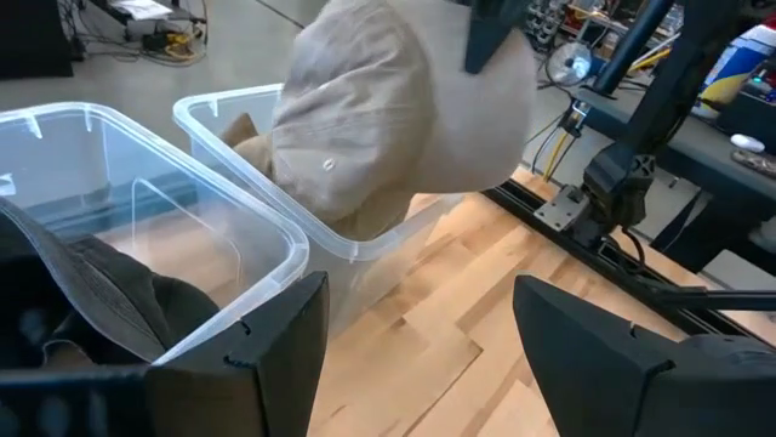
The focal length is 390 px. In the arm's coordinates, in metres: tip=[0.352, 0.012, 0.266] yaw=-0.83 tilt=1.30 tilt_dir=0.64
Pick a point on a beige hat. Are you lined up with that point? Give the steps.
Beige hat: pixel (363, 121)
Spot straight below the gripper: below the picture
Offset right in the picture ≈ -0.018 m
Offset up in the picture ≈ 0.210 m
Picture right, in the arm's axes = (cos(yaw), sin(yaw)) = (cos(-0.83), sin(-0.83)) = (0.675, -0.738)
Picture up, in the arm's axes = (-sin(yaw), cos(yaw)) = (0.738, 0.675)
Move = offset right * picture right + offset up * picture up = -0.018 * (0.675, -0.738) + 0.210 * (0.738, 0.675) = (0.143, 0.155) m
New position = tip + move = (0.352, 0.012) + (0.143, 0.155) = (0.495, 0.167) m
Distance to move = sqrt(0.143^2 + 0.155^2) = 0.211 m
Lined up (within 0.02 m)? 0.211 >= 0.02, so no
